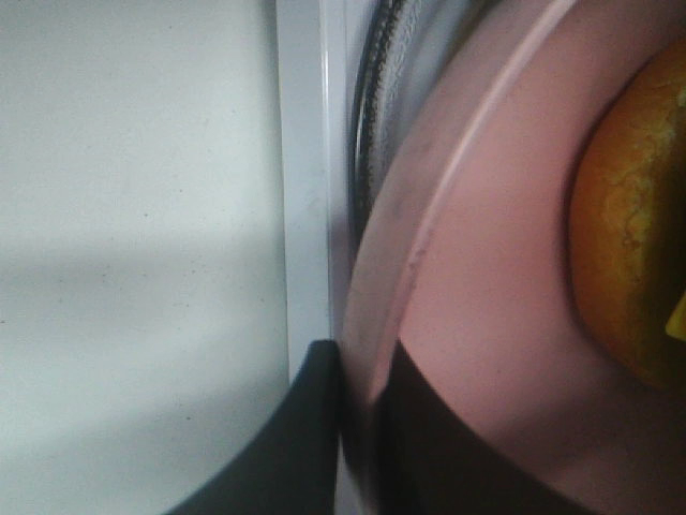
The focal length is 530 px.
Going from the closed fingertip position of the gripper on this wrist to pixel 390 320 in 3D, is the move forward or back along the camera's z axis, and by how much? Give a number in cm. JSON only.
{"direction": "back", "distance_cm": 3.1}

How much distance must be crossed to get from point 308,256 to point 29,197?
81mm

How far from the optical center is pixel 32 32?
0.496ft

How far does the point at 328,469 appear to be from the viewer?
7.6cm

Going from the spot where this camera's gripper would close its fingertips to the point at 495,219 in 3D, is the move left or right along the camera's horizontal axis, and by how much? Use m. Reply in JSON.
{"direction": "right", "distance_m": 0.039}

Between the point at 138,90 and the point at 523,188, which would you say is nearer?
the point at 523,188

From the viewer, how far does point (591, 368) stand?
16.8 centimetres

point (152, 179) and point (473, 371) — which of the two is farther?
point (152, 179)

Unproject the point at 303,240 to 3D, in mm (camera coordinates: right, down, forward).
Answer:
(-12, 1, 166)

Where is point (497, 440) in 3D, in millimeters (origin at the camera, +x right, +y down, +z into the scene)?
(43, 56, 149)

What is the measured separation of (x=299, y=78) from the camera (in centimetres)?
15.7

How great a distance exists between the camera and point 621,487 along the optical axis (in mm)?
171

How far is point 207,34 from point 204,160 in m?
0.041

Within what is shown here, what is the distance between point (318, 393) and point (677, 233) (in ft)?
0.330

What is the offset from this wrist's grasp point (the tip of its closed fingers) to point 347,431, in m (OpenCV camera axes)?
(0.001, 0.004, -0.023)

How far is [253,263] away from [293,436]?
0.118 m

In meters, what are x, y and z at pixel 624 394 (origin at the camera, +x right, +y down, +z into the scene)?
(0.090, 0.050, 0.173)

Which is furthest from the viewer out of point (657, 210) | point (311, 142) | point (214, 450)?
point (214, 450)

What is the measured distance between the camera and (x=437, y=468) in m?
0.070

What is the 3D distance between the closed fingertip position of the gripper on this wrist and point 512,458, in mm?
66

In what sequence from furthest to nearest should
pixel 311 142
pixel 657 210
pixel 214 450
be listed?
pixel 214 450 > pixel 311 142 > pixel 657 210

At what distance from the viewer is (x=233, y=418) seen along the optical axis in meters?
0.194

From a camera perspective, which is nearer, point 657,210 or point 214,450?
point 657,210

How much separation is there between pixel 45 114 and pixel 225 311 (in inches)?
3.25

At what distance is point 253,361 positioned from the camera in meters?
0.196

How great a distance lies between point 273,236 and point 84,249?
0.063 meters

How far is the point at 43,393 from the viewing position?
15.8cm
